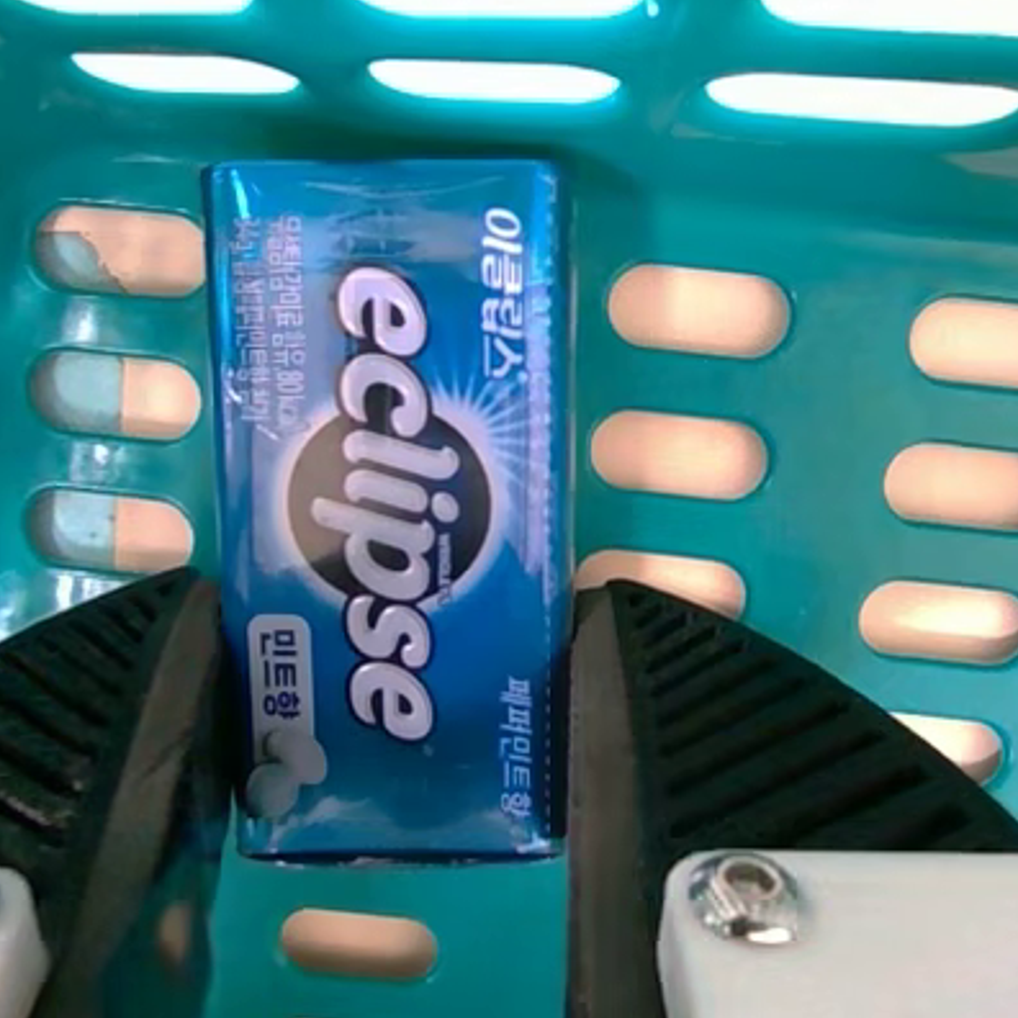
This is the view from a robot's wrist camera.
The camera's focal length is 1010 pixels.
the blue box depth estimate = 10.4 cm.
grip width for the blue box = 3.7 cm.
true length of the blue box = 7.5 cm.
